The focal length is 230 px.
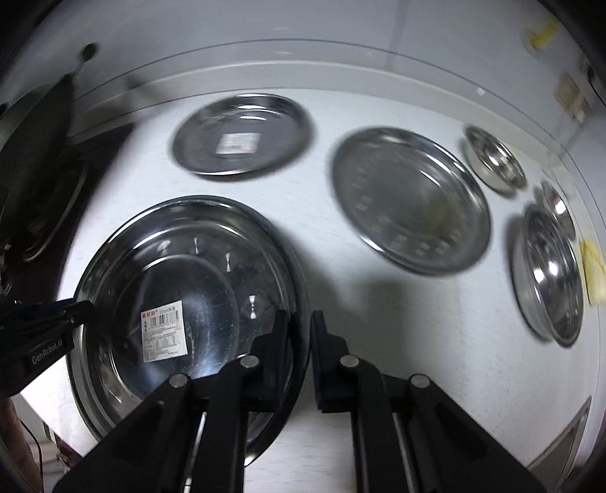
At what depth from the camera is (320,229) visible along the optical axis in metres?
0.208

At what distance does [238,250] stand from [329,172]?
0.124m

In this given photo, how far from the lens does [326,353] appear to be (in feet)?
0.285

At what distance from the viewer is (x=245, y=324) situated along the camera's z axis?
14.5 centimetres

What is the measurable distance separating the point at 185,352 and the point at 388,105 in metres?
0.430

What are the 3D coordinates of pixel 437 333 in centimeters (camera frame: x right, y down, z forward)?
(12.1, 6.9, 17.1)

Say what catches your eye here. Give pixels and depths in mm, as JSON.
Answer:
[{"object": "white counter", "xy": [340, 304], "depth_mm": 180}, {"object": "large flat plate", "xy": [411, 201], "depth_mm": 220}, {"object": "labelled steel plate", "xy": [189, 288], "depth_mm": 160}]

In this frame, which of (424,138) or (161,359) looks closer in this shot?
(161,359)

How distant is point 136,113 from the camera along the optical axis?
314 mm

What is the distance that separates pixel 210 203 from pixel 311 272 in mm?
97

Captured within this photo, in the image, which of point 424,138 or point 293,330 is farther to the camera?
point 424,138

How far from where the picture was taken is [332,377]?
0.075 metres

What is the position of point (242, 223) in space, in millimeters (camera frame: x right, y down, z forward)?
(-39, -22, 156)

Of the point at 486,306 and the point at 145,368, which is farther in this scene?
the point at 486,306

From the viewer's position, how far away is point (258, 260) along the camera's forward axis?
5.97 inches

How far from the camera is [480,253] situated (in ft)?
0.632

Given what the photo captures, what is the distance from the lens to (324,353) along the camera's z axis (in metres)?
0.087
